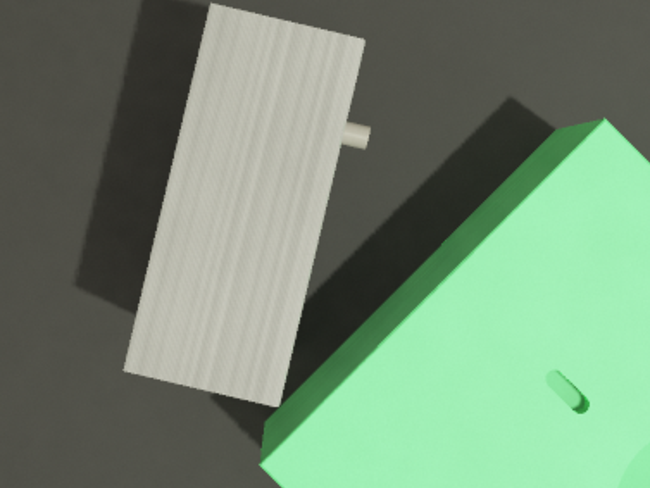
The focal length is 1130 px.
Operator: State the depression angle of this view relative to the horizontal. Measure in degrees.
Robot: 87
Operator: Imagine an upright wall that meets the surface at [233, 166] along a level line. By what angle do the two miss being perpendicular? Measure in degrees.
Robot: 0
